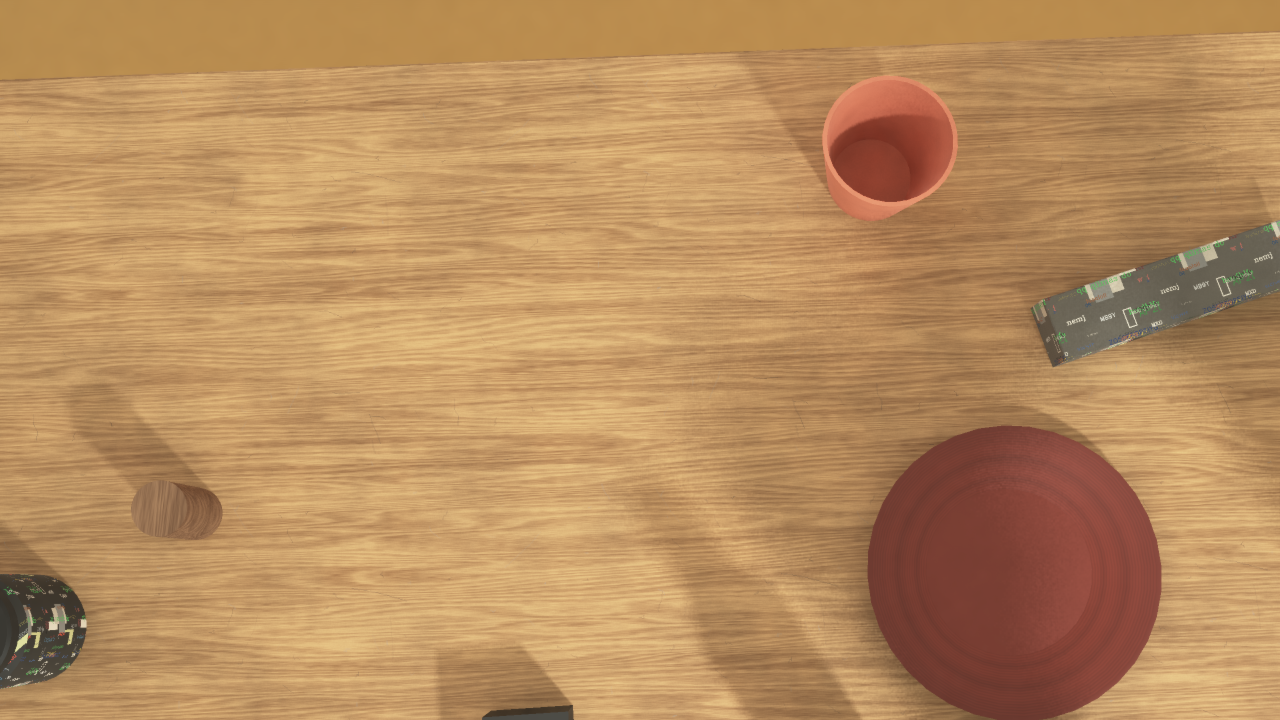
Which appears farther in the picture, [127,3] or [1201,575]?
[127,3]

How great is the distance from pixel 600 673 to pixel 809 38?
1033 mm

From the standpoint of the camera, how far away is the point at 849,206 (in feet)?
3.489

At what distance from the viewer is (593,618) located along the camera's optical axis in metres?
1.065

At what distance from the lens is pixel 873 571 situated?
1048 millimetres

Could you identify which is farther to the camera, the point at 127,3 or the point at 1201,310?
the point at 127,3

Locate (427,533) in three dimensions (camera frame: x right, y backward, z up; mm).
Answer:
(-149, -1075, -122)

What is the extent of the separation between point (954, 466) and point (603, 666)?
28.0cm

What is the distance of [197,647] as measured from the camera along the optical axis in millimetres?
1066

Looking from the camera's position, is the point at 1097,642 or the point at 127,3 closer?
the point at 1097,642

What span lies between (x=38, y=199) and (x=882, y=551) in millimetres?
657

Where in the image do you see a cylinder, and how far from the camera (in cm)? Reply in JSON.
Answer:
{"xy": [176, 511], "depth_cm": 99.9}

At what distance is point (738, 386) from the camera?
42.79 inches

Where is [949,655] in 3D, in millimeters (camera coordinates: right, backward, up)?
(212, -1048, -202)

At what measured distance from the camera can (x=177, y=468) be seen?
1085 mm

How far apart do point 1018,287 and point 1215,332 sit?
142mm

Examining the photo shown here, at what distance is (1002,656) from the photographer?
3.455 ft

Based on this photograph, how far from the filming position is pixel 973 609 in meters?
1.058
